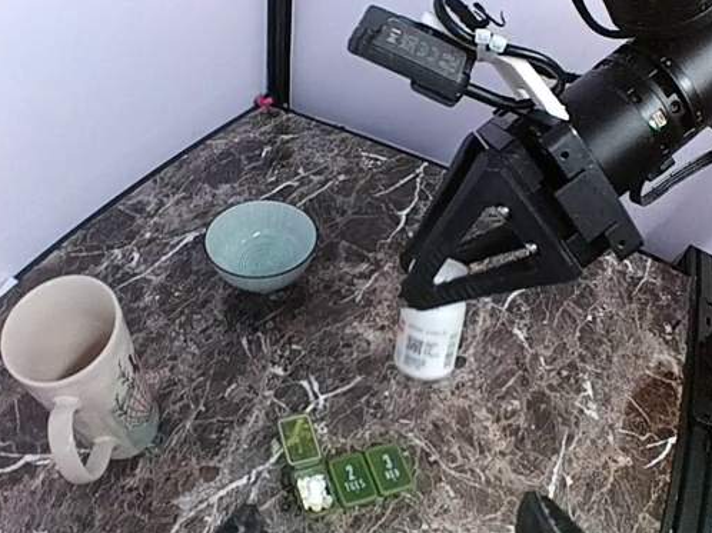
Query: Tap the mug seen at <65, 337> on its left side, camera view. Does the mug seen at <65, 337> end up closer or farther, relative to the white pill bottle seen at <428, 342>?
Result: Closer
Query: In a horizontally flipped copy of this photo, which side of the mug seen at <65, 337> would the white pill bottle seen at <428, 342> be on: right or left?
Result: Left
